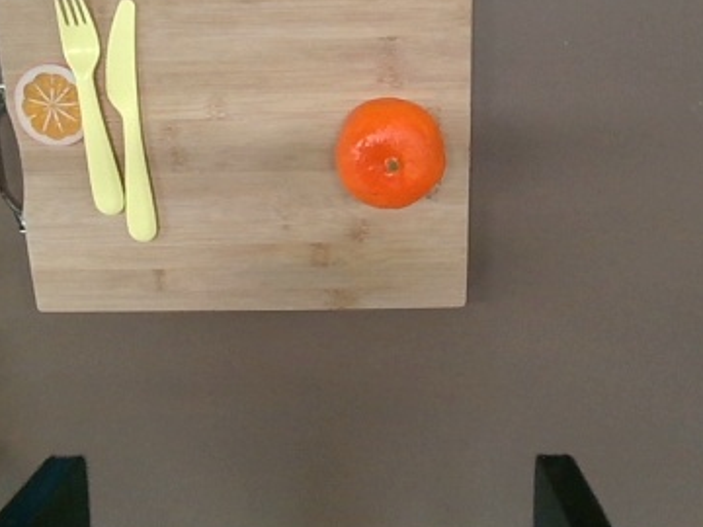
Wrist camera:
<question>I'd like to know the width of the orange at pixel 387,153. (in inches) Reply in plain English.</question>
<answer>The orange at pixel 387,153: about 2.8 in.</answer>
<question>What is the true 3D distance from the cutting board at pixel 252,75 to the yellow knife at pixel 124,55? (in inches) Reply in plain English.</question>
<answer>Close to 3.5 in.</answer>
